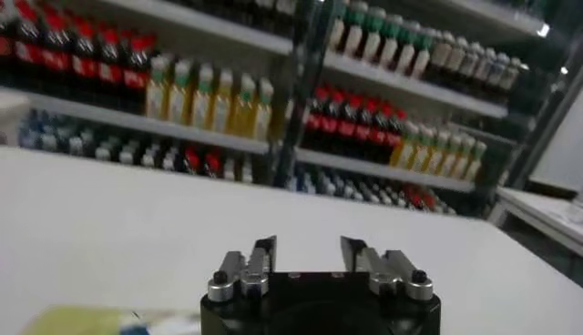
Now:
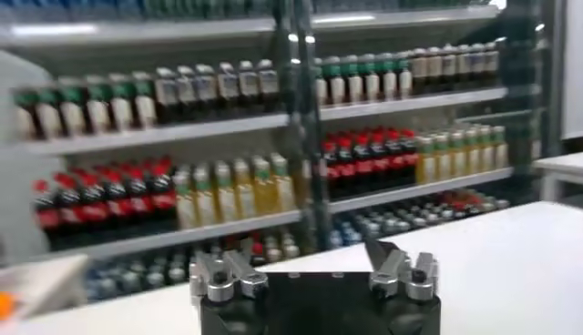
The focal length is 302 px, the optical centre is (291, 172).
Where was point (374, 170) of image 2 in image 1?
[354, 136]
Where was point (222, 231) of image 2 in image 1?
[185, 135]
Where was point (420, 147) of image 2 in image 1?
[405, 133]
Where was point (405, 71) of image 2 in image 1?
[425, 51]
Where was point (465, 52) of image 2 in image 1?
[490, 58]
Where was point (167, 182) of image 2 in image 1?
[142, 61]
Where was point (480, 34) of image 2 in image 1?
[512, 47]
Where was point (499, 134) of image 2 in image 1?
[480, 151]
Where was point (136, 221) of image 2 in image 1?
[96, 89]
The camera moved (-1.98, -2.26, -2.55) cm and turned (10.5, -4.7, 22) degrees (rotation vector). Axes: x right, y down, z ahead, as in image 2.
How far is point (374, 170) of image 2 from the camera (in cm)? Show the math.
Same point in image 1: (354, 136)
Lens distortion: small
Corrected for the turn = (354, 136) rotated by (-10.5, 4.7, -22) degrees = (371, 164)
Disparity in y = 164 - 170 = -6 px, too small to triangulate
Depth by eye ≈ 119.6 cm
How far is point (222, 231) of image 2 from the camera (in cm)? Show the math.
Same point in image 1: (185, 135)
Lens distortion: small
Corrected for the turn = (185, 135) rotated by (-10.5, 4.7, -22) degrees = (215, 226)
Disparity in x = 215 - 222 = -7 px, too small to triangulate
Depth by eye ≈ 106.0 cm
